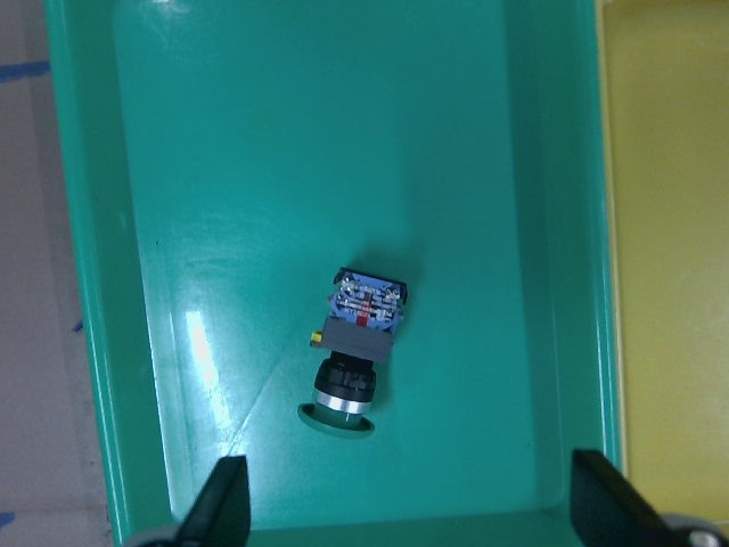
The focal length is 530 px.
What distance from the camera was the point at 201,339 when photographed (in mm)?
278

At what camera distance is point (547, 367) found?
0.277m

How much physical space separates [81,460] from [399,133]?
0.243 meters

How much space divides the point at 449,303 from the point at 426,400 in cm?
5.3

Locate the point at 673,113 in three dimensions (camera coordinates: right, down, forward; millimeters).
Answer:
(158, -83, 272)

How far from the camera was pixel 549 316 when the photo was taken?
27.5cm

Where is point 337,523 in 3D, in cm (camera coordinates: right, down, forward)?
(-1.6, 13.4, 28.3)

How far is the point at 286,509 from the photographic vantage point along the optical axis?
0.284m

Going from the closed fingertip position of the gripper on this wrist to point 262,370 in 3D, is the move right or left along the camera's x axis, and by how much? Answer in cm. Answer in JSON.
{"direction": "left", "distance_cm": 6.7}

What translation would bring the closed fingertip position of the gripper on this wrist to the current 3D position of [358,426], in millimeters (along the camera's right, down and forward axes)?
(-16, 16, 94)

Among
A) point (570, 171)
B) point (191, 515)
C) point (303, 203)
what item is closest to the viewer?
point (191, 515)

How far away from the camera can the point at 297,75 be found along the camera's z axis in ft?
0.882

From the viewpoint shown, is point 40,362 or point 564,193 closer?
point 564,193

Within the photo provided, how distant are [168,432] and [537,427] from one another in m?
0.195

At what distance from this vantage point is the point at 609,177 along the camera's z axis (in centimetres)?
24.3

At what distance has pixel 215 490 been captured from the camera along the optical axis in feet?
0.408

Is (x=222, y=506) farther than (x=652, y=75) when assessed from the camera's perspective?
No

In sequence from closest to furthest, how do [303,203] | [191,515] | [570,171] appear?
[191,515] → [570,171] → [303,203]

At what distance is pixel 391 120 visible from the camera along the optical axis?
0.270m

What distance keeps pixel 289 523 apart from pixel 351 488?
3.8cm

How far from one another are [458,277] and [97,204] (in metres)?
0.183

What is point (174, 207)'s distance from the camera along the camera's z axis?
0.895ft

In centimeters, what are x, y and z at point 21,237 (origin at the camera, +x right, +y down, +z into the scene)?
(-18.1, -1.9, 27.6)

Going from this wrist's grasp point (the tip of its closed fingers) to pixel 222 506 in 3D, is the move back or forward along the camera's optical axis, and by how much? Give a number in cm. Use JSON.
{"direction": "back", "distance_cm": 3.9}

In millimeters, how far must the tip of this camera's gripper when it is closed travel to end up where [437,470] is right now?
133

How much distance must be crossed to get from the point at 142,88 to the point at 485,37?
0.176 meters

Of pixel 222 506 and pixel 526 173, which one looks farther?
pixel 526 173
